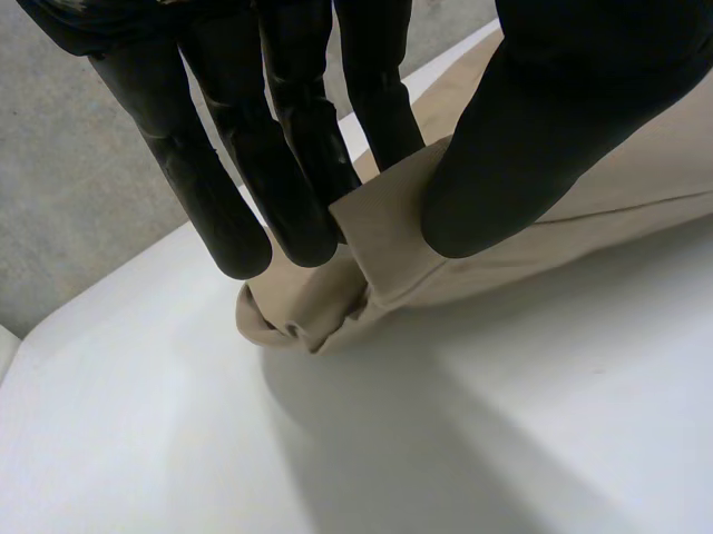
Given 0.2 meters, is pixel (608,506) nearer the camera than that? yes
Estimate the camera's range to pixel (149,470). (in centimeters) roughly 25.6 centimeters
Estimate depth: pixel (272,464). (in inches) roughly 8.6 inches
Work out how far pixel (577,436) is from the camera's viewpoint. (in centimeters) roughly 15.9 centimeters
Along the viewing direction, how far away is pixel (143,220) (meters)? roughly 0.617 meters
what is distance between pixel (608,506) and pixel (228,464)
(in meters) roughly 0.177 meters
